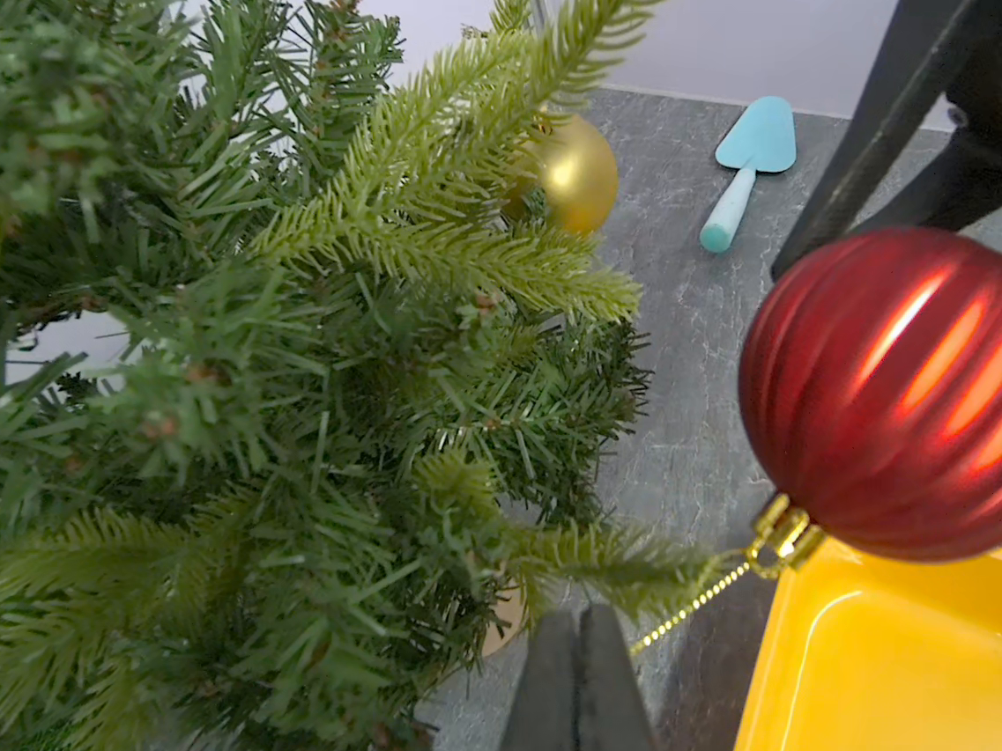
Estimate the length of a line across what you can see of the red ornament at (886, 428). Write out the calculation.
True size ≈ 4.8 cm
Opposite edges: (831, 535), (981, 246)
Size in pixels = √((981 − 831)² + (535 − 246)²) = 326 px
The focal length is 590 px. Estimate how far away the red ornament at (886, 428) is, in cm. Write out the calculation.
Distance from the camera = focal length × true size / size in pixels = 590 × 4.8 / 326 = 8.7 cm
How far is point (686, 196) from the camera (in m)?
0.563
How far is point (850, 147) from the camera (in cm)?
10.9
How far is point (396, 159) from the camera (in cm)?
16.4
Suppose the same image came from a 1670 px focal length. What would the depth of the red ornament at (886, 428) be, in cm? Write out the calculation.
Distance from the camera = focal length × true size / size in pixels = 1670 × 4.8 / 326 = 24.6 cm
